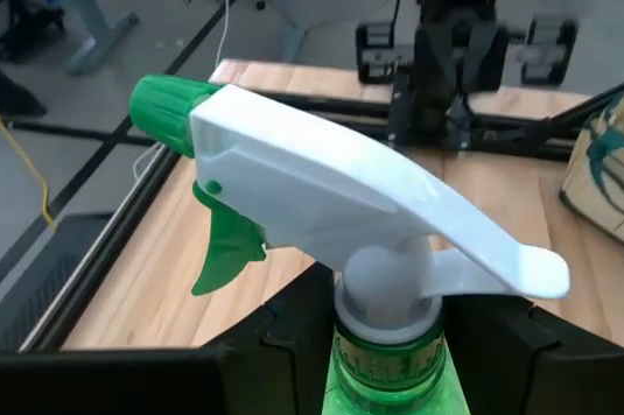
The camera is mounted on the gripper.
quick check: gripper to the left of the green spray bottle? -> no
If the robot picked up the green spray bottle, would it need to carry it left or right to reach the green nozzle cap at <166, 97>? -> left
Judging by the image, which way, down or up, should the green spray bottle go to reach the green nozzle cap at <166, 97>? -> up
